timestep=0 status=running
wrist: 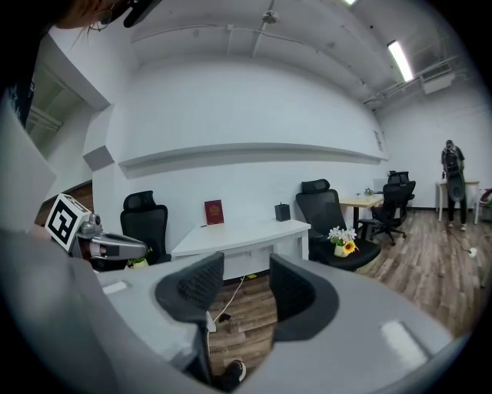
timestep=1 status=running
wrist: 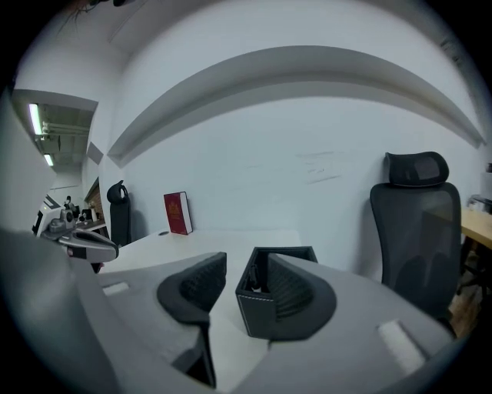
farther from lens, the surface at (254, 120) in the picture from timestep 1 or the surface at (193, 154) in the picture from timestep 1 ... the surface at (193, 154) in the picture from timestep 1
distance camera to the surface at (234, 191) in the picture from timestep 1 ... 51.8 cm
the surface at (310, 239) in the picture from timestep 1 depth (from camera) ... 45.8 cm
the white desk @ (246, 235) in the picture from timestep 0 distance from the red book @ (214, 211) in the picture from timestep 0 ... 51.1 cm
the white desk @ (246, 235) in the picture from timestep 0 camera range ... 65.7 cm
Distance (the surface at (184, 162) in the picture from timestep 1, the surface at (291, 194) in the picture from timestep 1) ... 55.7 cm
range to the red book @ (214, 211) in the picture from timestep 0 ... 106.0 cm
